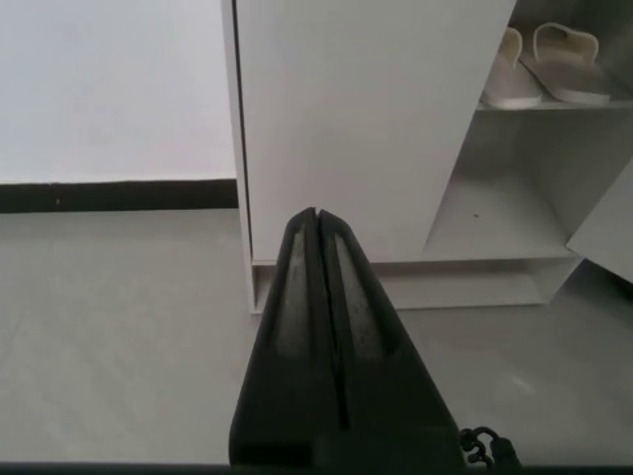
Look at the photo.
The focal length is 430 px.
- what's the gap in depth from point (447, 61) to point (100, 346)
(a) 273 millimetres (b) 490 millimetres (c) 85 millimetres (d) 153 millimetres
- a
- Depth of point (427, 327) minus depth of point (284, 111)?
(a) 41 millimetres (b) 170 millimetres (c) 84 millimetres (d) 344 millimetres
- d
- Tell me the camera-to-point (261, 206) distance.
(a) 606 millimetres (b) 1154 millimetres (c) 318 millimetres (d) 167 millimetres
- a
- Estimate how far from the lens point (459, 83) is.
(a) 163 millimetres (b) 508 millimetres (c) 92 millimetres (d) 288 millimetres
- b
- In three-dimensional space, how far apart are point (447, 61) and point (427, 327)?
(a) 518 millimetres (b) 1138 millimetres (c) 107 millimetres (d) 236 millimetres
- a
